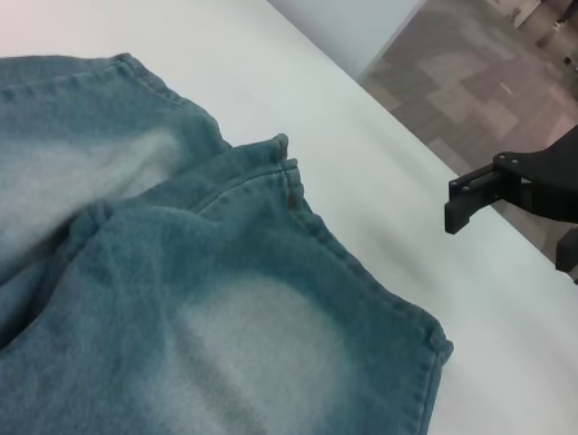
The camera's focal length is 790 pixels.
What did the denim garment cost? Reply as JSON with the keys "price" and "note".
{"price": null, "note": "The price can't be told from the photo."}
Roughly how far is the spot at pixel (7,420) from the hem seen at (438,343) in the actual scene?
Roughly 31 cm.
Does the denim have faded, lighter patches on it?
Yes, the denim has pale, faded areas.
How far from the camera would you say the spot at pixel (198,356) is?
The spot at pixel (198,356) sits about 37 cm away.
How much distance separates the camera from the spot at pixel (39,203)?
It's 37 cm away.
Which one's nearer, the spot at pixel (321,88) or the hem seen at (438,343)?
Looks like the hem seen at (438,343).
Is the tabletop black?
No, it's white.
